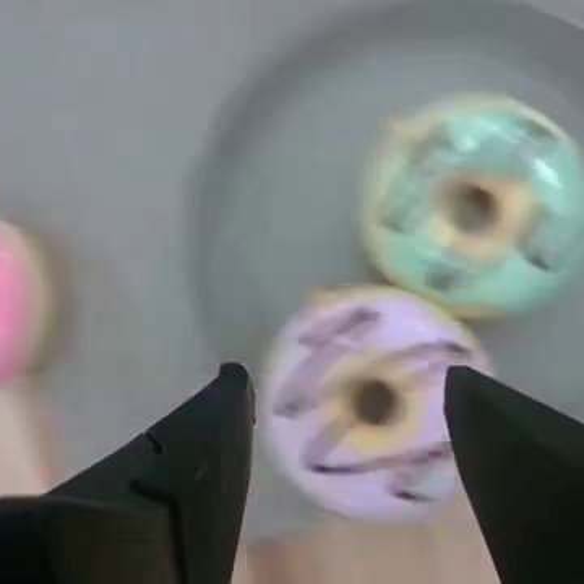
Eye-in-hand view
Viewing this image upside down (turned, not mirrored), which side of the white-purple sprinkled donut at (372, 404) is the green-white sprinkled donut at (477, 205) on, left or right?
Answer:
left
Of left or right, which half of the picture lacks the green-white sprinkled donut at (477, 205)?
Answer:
left
